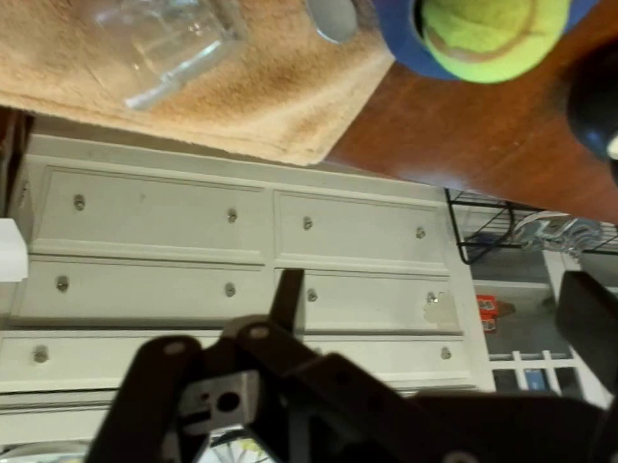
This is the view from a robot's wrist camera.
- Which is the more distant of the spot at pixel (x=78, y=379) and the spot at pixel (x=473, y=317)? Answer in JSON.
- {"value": "spot at pixel (x=473, y=317)"}
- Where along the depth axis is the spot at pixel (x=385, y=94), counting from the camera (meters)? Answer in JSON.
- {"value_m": 0.299}
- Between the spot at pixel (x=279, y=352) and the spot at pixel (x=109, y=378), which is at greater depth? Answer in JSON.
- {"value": "spot at pixel (x=109, y=378)"}
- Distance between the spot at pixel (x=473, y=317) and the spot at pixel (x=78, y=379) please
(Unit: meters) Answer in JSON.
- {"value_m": 1.210}
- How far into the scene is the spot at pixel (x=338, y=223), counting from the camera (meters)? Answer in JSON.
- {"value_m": 1.625}
